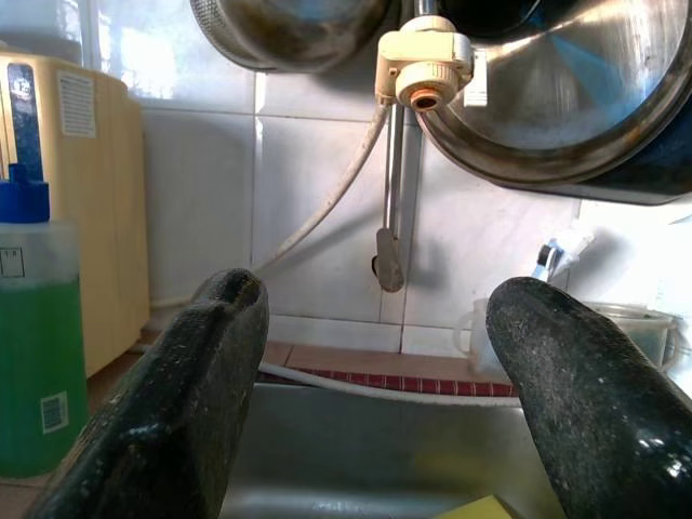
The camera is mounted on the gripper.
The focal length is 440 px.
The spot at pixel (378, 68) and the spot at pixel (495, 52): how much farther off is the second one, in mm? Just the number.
109
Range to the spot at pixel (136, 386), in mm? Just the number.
60
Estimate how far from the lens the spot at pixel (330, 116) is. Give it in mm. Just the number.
482
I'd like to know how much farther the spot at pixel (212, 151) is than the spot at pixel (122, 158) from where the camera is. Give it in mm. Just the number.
75
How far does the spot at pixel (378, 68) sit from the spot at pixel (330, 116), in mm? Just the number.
193
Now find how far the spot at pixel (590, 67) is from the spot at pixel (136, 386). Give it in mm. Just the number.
447
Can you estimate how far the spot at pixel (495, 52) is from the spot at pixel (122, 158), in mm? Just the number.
369
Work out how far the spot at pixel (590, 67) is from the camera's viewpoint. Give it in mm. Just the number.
383
